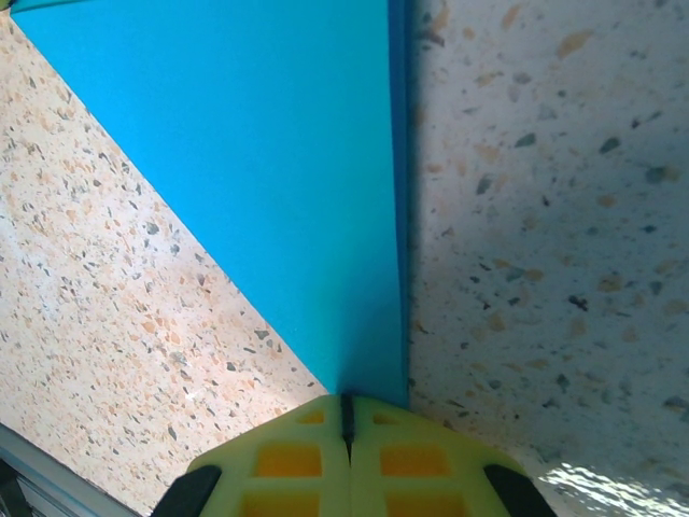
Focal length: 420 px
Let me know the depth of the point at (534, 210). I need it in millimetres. ~60 mm.
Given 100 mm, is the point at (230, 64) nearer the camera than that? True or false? True.
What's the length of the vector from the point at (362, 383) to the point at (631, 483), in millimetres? ~49 mm.
